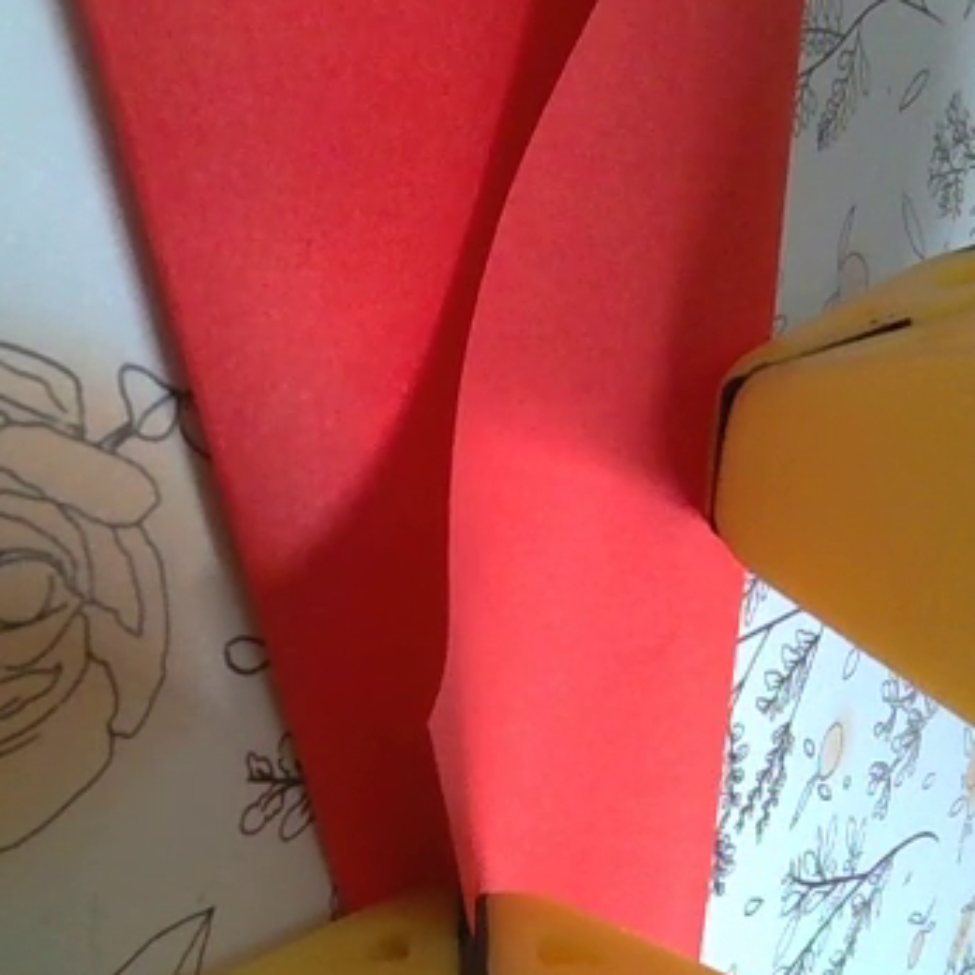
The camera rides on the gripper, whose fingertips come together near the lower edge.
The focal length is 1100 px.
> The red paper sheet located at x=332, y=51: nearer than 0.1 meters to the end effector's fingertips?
Yes
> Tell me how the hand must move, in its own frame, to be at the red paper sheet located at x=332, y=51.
Left: 0.009 meters, up: 0.070 meters, forward: 0.007 meters
